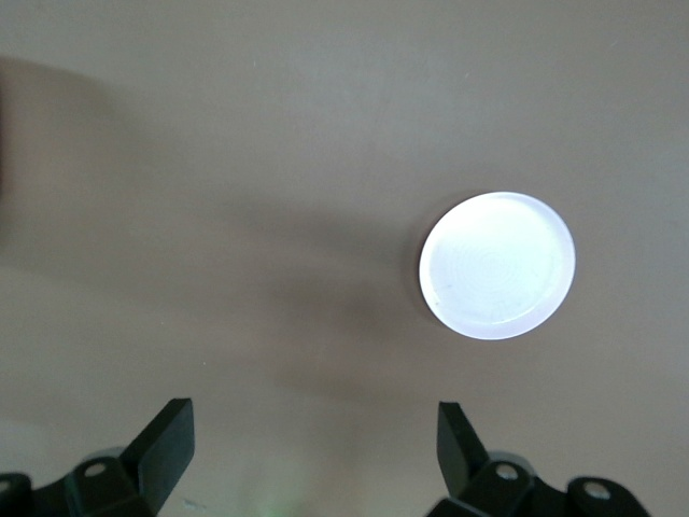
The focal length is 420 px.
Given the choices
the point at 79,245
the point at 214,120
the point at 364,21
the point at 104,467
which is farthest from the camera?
the point at 79,245

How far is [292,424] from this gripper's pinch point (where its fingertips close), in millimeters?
466

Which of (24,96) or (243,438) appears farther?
(243,438)

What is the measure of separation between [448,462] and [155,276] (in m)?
0.499

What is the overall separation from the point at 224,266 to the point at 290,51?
271 millimetres

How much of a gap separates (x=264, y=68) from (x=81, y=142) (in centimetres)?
24.4

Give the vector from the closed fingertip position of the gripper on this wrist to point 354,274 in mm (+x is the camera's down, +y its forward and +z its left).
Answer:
(-42, 368, -20)

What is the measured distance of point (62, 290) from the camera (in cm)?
55.3

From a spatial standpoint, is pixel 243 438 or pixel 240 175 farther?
pixel 243 438

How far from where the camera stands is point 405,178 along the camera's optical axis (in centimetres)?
49.9

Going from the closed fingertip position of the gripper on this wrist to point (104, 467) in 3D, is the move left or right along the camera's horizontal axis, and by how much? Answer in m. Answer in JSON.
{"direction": "left", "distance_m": 0.052}

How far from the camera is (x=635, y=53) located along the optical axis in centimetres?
45.5

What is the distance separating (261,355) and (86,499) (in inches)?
18.86

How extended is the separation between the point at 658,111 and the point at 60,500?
605 mm

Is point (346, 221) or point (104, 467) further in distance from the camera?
point (346, 221)

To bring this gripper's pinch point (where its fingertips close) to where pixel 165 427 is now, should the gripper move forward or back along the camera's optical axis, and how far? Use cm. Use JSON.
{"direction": "back", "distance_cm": 3.7}

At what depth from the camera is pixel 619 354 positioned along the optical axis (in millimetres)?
544

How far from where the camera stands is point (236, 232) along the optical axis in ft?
1.720

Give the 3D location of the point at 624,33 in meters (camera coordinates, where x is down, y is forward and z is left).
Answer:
(-0.247, 0.451, -0.303)

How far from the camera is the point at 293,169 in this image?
0.502 metres

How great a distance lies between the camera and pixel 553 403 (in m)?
0.565

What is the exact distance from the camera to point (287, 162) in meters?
0.500

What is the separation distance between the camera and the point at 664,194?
0.491 m

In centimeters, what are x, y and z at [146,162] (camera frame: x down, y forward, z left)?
(-12.0, 50.7, 24.5)

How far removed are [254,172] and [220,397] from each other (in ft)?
1.040

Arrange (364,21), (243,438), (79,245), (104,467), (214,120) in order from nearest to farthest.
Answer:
(104,467)
(364,21)
(214,120)
(79,245)
(243,438)

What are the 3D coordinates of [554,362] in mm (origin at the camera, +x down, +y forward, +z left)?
(136, 550, -276)
